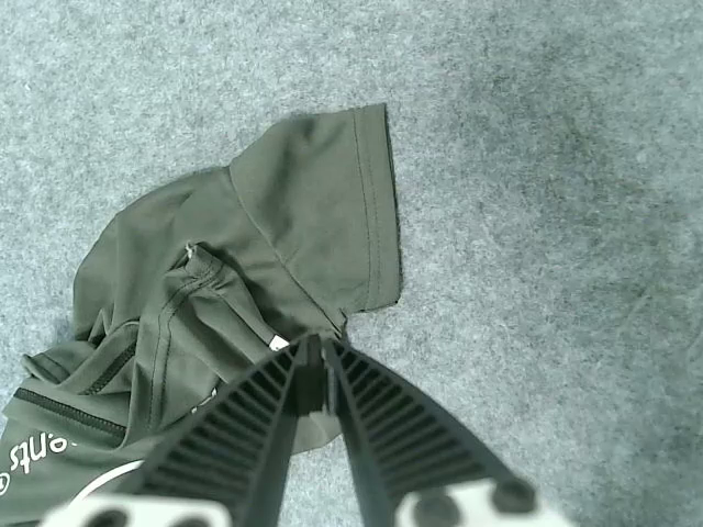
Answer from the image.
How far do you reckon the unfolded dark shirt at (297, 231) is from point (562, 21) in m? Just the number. 0.181
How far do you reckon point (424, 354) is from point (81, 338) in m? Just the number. 0.207
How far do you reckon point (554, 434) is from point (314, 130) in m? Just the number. 0.212
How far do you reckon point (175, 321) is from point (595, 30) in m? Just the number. 0.271
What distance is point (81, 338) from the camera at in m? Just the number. 0.303
